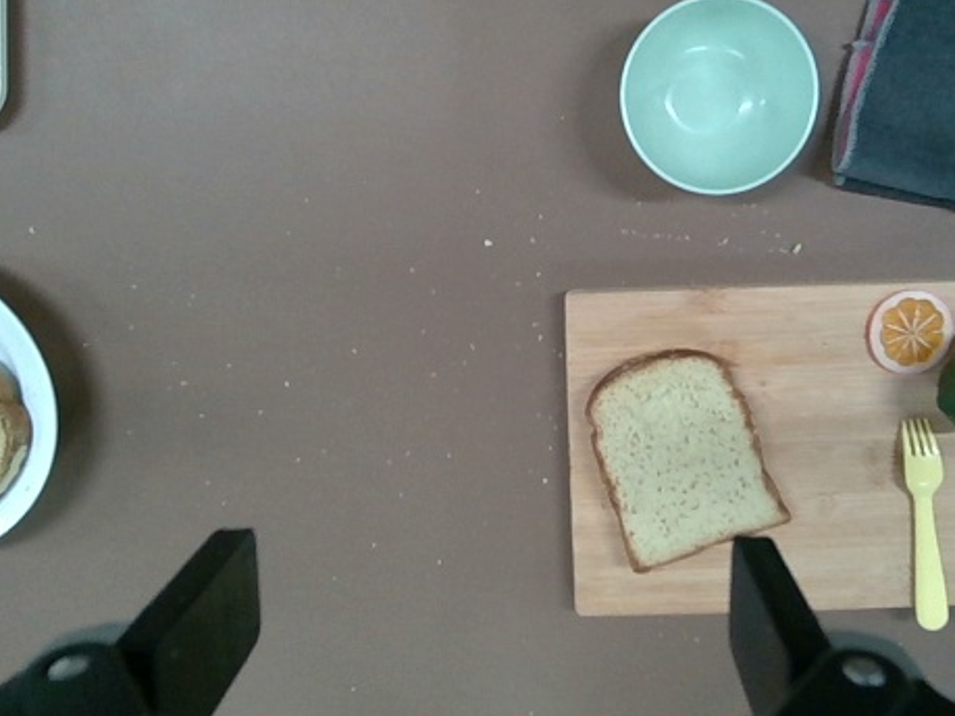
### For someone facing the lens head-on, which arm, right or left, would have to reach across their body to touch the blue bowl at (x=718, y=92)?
right

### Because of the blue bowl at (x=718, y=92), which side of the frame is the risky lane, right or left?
right

